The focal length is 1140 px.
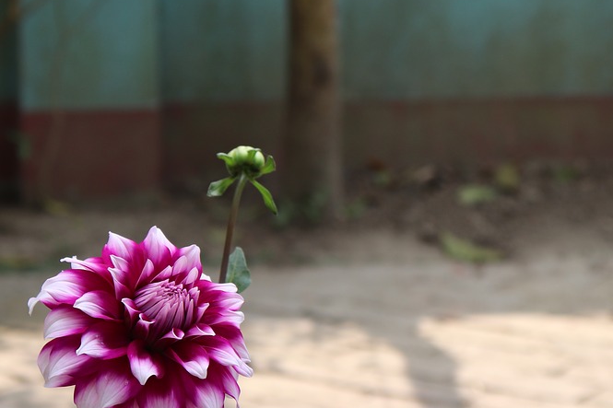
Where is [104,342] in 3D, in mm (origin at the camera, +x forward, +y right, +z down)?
(1309, -224, 154)

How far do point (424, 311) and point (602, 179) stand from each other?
2.23 meters

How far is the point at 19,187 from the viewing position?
5.93 meters

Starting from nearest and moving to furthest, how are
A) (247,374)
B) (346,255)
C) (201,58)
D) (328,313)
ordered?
(247,374), (328,313), (346,255), (201,58)

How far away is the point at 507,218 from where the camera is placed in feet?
18.0

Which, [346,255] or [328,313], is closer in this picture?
[328,313]

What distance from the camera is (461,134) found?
6.22 metres

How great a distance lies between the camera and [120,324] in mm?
1327

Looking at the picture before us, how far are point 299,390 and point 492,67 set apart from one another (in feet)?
10.6

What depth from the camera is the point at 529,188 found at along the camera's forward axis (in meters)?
5.91

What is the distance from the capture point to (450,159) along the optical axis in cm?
623

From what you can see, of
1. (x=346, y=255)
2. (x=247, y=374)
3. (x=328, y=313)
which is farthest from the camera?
(x=346, y=255)

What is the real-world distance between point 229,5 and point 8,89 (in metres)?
1.20

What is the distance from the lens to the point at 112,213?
5.76 meters

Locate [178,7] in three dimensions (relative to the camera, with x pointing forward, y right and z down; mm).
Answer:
(6040, -673, -1035)

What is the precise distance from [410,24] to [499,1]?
509mm

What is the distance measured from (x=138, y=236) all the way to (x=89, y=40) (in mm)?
1095

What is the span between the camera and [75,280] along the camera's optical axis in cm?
136

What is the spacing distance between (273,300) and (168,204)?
5.42ft

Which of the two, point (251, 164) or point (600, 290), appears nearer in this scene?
point (251, 164)

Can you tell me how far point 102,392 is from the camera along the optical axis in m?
1.29

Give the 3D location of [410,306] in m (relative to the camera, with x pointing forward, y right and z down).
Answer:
(4.28, 0.39, 0.38)

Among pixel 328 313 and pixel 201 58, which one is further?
pixel 201 58
